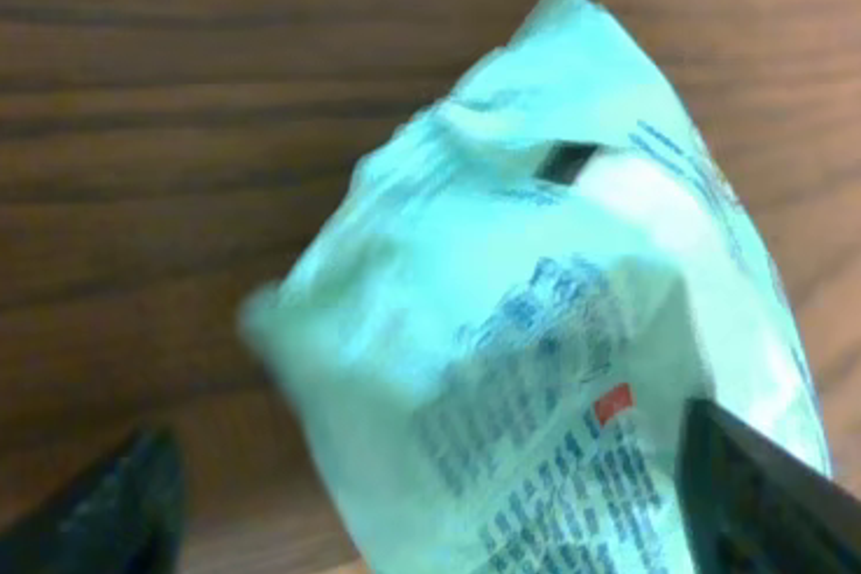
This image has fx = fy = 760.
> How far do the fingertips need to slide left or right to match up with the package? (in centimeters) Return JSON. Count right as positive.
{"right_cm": 1.5}
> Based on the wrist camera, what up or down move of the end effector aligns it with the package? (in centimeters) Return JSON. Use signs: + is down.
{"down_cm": -2.5}
